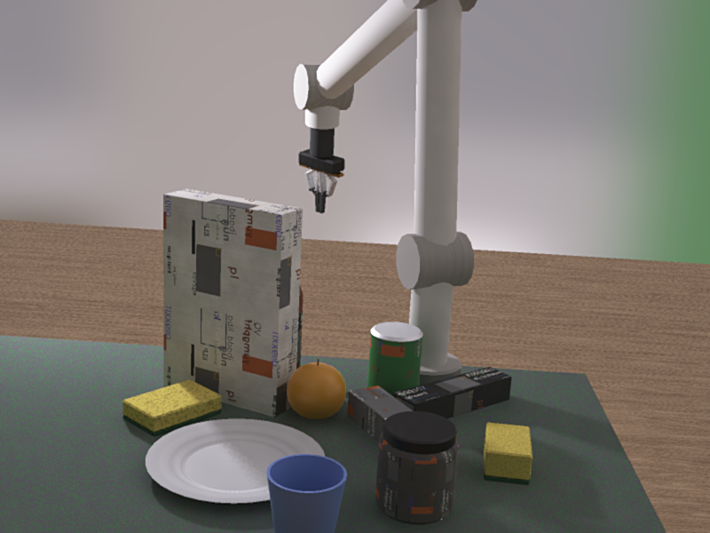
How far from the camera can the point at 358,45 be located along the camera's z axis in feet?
4.967

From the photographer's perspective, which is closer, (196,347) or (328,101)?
(196,347)

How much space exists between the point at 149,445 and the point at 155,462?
0.073 meters

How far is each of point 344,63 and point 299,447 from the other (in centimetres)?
68.9

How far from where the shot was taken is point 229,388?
1.313 metres

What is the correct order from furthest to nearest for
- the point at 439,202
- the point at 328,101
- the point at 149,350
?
1. the point at 328,101
2. the point at 149,350
3. the point at 439,202

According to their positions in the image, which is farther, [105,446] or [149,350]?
[149,350]

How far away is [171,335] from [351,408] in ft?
0.915

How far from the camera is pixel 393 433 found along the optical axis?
3.378ft

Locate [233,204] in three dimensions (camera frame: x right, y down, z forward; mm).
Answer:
(-161, -82, 1251)

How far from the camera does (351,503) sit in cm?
108.0

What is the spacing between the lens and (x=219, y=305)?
50.74 inches

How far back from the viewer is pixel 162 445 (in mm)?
1162

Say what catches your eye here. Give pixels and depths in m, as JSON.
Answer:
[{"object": "jar", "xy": [416, 467], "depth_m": 1.017}, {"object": "sponge", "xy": [171, 407], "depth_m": 1.237}, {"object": "box", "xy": [458, 393], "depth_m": 1.314}, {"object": "plate", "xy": [224, 458], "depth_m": 1.158}]

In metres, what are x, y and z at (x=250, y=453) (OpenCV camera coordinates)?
(-0.130, 0.233, 1.175)

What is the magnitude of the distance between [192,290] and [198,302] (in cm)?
1.8

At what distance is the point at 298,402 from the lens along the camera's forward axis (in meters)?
1.259

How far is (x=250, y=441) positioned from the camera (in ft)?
3.952
